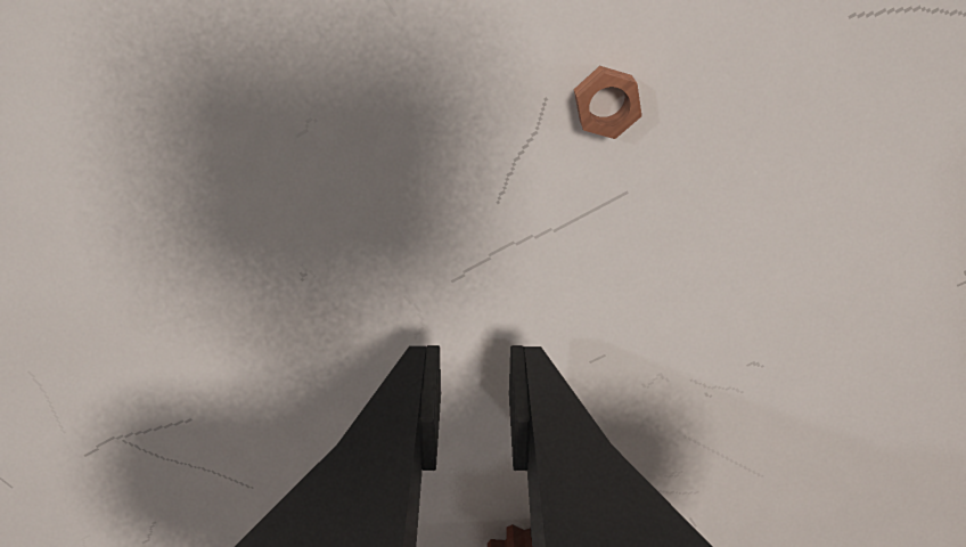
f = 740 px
in my own camera frame should I move up or down so I'm pointing straight at the nut
Tell me briefly.
Up, in the image.
Is the target, the nut, left or right of where the fingers are? Tell me briefly.
That's right.
How much reach is still needed along the approach axis to get level with pixel column 99, row 286? Answer in cm. Tell me briefly.
Approx. 1.5 cm.
In the tool frame, what's the up-or-down component of the offset to pixel column 63, row 278 from the tool axis? Answer in cm. Tell me briefly.
Roughly 1.0 cm up.
lateral/vertical alignment correction for pixel column 99, row 286
Answer in cm. Tell me briefly.
Needs 7.1 cm left and 0.8 cm up to point at pixel column 99, row 286.
From the fingertips, how far forward (along the gripper axis) is the nut? Answer in cm. Tell me briefly.
Still 1.3 cm.
Say the depth of pixel column 862, row 184. Answer in cm. Tell me briefly.
About 13.0 cm from the camera.
